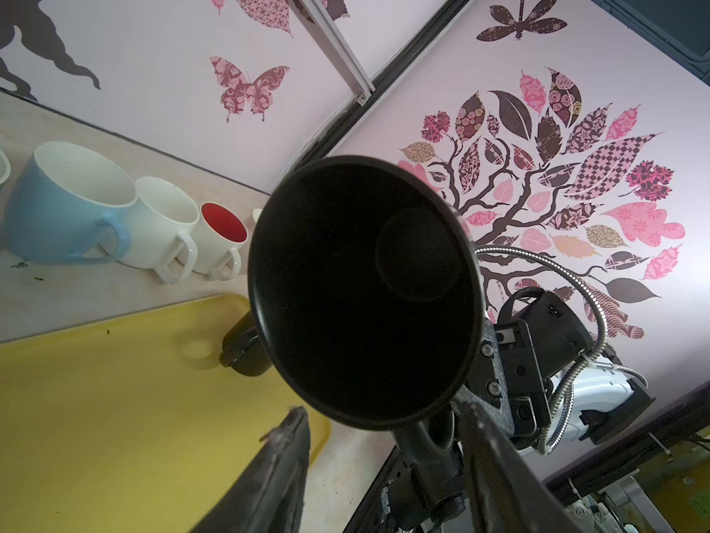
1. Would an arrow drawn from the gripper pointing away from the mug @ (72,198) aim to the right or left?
right
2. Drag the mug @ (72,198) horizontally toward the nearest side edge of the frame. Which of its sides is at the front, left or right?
left
